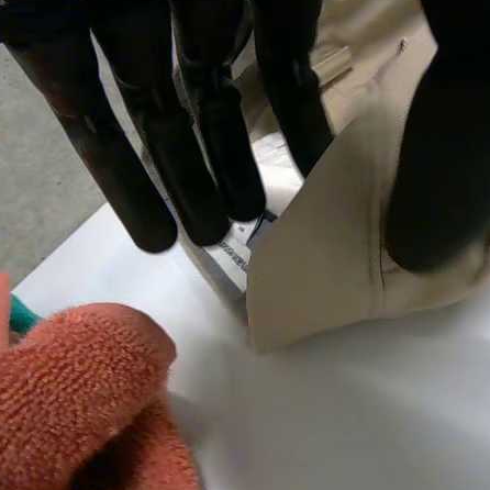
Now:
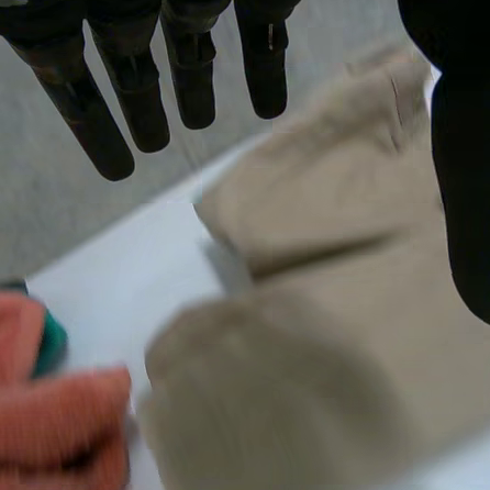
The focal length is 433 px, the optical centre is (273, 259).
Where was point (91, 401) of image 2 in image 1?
[106, 347]
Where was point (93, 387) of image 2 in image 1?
[104, 323]
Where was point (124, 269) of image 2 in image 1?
[115, 245]
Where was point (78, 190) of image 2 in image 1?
[38, 179]
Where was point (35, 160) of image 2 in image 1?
out of view
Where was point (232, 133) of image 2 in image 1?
hidden
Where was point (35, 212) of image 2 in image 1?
out of view
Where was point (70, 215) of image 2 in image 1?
[36, 212]
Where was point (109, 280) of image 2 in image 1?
[99, 262]
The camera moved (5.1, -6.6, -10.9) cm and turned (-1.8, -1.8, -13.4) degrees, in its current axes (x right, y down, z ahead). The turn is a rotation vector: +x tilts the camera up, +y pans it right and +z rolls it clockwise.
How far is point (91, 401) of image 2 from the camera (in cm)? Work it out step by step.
Match in image 1: (106, 347)
Lens distortion: small
With the camera's turn undone = (106, 347) rotated by (1.8, 1.8, 13.4) degrees = (108, 293)
Disparity in y = 293 - 401 = -108 px
Pixels from centre = 293 - 259 = 34 px
Depth = (focal length × move down - pixels from centre × move ahead) / disparity = (433 × (-6.6) - 34 × (-10.9)) / (-108) = (-2857.8 - (-370.6)) / (-108) = -2487.2 / (-108) = 23.0 cm
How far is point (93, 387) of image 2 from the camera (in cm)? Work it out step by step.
Match in image 1: (104, 323)
Lens distortion: small
With the camera's turn undone = (104, 323) rotated by (1.8, 1.8, 13.4) degrees = (111, 270)
Disparity in y = 270 - 387 = -117 px
Pixels from centre = 270 - 259 = 11 px
Depth = (focal length × move down - pixels from centre × move ahead) / disparity = (433 × (-6.6) - 11 × (-10.9)) / (-117) = (-2857.8 - (-119.9)) / (-117) = -2737.9 / (-117) = 23.4 cm
